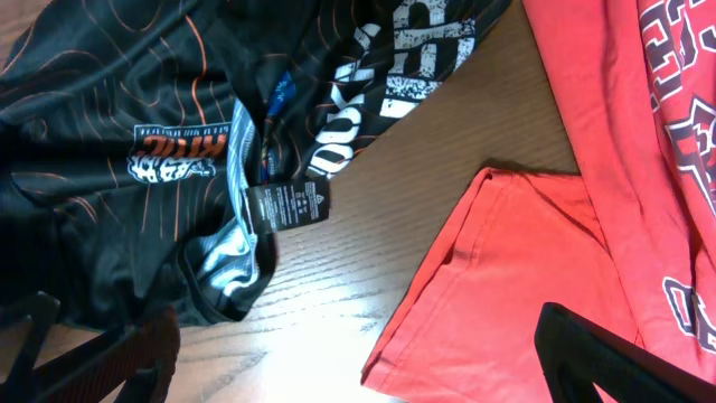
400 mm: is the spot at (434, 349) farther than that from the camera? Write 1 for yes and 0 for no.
0
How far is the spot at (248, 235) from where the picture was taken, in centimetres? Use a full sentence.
Seen from the camera, the spot at (248, 235) lies at a depth of 22.9 cm.
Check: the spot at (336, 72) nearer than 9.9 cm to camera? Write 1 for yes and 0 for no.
0
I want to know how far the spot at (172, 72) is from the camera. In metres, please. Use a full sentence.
The spot at (172, 72) is at a depth of 0.237 m.
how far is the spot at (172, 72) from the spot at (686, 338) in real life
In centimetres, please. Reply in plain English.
Straight-line distance, the spot at (686, 338) to the spot at (172, 72): 39.5 cm.
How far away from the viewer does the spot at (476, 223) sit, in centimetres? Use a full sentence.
In this image, the depth of the spot at (476, 223) is roughly 24.8 cm.
